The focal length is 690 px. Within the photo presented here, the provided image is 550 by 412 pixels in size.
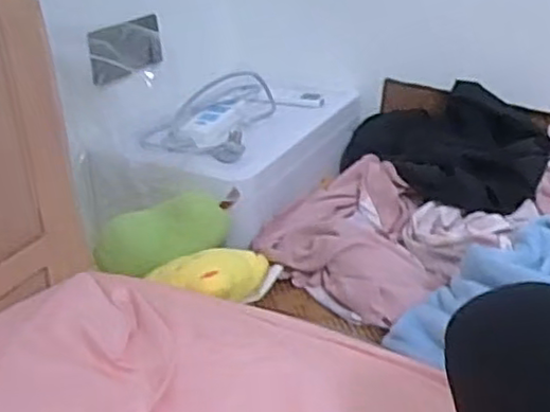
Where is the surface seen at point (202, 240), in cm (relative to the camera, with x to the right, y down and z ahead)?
(-8.9, 4.3, 86.3)

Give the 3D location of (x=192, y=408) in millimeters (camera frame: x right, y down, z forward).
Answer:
(-65, 158, 556)

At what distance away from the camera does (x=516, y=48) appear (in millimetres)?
1253

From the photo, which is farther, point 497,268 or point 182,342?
point 497,268

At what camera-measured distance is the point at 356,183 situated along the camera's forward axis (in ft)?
3.211

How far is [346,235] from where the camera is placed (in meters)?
0.838

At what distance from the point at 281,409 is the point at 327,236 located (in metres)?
0.316

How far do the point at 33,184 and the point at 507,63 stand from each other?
90.6 cm

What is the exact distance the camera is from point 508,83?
4.167 feet

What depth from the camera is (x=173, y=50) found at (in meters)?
1.047

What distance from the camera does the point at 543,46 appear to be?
1.252 metres

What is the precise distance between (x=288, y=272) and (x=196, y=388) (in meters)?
0.306

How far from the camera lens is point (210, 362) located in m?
0.604

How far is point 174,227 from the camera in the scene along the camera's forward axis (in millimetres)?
851

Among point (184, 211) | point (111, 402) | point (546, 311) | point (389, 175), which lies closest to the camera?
point (546, 311)

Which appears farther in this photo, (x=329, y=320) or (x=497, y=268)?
(x=329, y=320)

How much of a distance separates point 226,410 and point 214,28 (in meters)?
0.701

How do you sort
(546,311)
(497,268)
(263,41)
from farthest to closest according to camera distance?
(263,41) > (497,268) > (546,311)

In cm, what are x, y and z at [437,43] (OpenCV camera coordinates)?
(29.5, -29.5, 125.0)

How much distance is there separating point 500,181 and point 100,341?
1.877 ft

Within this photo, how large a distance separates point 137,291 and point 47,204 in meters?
0.138

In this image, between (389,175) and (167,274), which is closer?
(167,274)

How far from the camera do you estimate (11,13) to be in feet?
2.071
